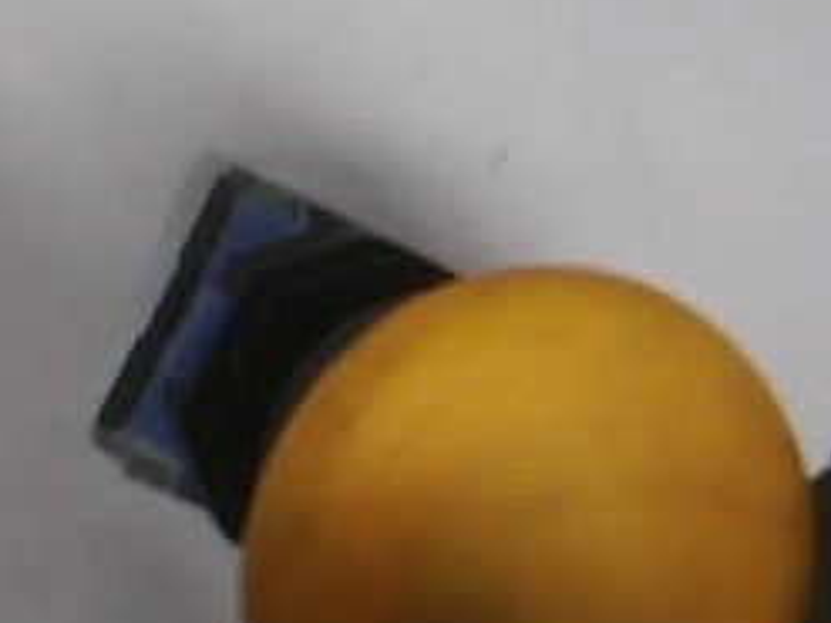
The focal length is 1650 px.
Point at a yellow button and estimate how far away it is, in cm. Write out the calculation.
Position in the image: (526, 577)
Edge pixels: (243, 570), (809, 570)
Size in the image = 809 - 243 = 566 px
Physical size ~ 3.8 cm
Distance = focal length * physical size / size in the image = 1650 * 3.8 / 566 = 11.1 cm
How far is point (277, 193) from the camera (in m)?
0.155
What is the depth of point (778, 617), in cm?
10.9
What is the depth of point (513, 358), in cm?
10.3
